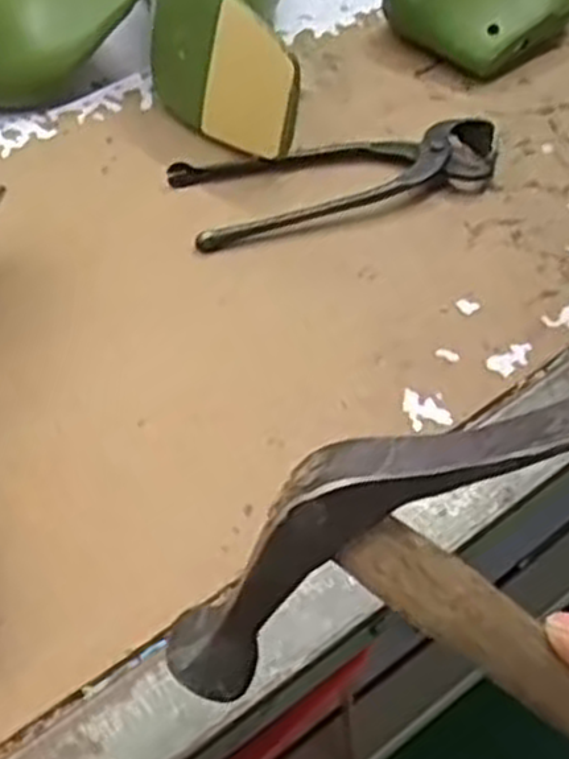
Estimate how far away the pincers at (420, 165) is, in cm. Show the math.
Opposite edges: (168, 186), (496, 133)
True size ~ 17.5 cm
Apparent size = sqrt((496 - 168)**2 + (186 - 133)**2) = 332 px
Focal length ~ 1020 px
Distance = focal length * true size / apparent size = 1020 * 17.5 / 332 = 53.8 cm
